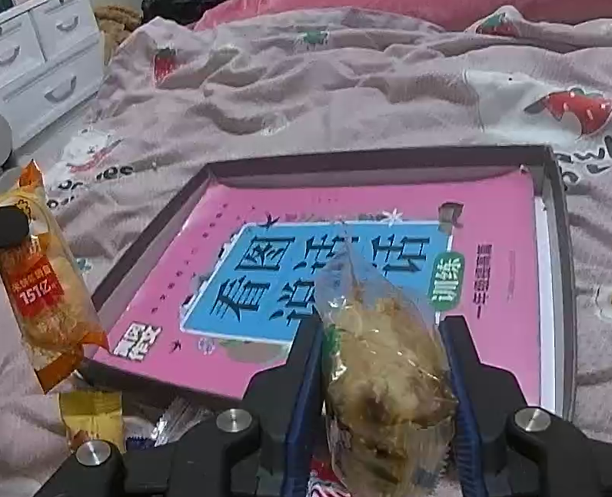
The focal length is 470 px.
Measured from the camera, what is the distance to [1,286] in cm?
42.1

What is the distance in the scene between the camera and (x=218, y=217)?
40.3 centimetres

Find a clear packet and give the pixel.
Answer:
[387, 362]

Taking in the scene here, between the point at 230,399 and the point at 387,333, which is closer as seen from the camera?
the point at 387,333

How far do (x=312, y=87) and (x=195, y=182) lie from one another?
0.21 m

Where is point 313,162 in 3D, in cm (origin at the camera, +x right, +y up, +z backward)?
(0.5, 7.2, -39.2)

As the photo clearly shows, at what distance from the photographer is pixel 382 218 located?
341mm

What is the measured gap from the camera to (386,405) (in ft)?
0.30

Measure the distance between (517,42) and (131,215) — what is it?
0.47m

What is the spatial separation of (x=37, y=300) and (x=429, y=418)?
0.603 feet

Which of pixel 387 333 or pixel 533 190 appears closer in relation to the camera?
pixel 387 333

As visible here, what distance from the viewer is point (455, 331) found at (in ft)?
0.36

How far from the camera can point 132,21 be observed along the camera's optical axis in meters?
1.63

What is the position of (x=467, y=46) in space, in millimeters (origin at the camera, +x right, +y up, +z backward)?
(192, 247, -514)

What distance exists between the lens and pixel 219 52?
25.94 inches

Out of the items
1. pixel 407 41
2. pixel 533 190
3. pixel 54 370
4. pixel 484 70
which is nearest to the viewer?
pixel 54 370

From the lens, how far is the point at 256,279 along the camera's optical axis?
328 millimetres

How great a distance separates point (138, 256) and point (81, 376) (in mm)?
106

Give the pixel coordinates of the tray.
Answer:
(557,210)
